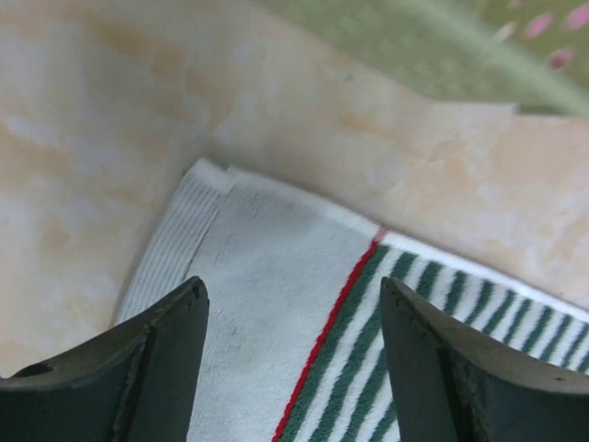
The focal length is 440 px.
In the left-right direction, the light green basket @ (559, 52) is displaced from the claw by 9cm right.
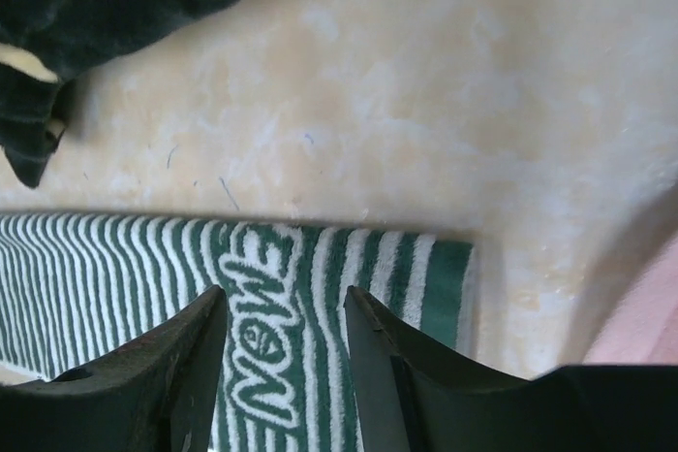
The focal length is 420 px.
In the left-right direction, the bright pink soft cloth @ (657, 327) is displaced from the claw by 12cm right.
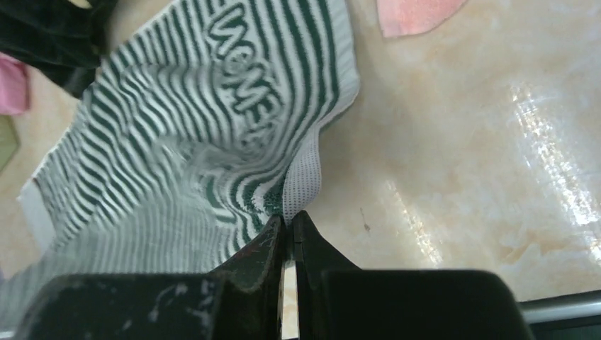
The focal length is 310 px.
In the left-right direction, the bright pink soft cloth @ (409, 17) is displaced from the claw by 8cm right.
